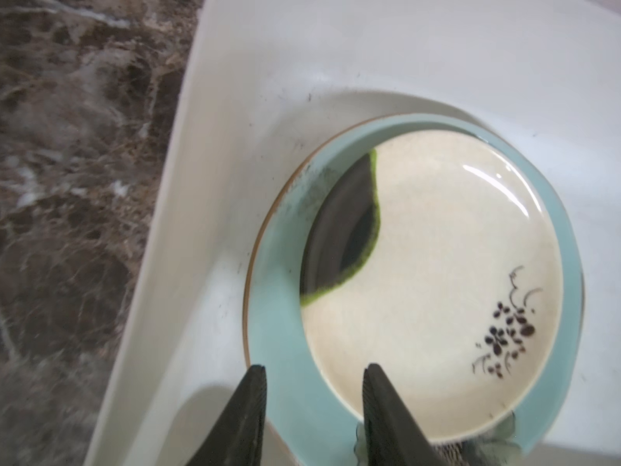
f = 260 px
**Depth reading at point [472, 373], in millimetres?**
150

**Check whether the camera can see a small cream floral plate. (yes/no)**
yes

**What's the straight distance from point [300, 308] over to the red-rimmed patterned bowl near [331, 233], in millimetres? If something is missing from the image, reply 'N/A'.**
N/A

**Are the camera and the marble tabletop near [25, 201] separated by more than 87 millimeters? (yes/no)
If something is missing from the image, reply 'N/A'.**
yes

